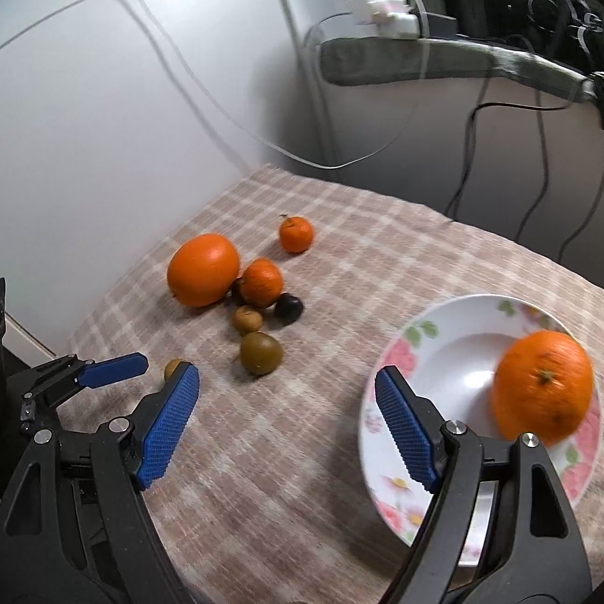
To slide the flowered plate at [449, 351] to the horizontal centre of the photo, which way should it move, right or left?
left

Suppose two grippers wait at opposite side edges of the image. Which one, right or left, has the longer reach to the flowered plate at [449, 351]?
left

